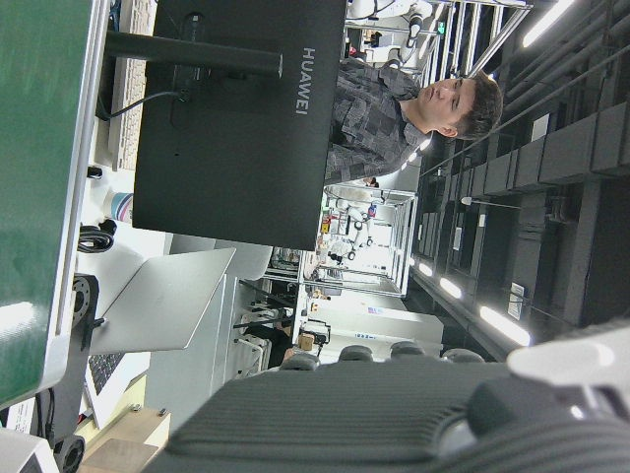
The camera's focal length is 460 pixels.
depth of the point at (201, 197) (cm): 75.6
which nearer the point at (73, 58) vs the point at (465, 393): point at (465, 393)
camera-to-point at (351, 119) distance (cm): 123.9
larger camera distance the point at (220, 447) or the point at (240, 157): point at (240, 157)
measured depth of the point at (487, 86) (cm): 114.6
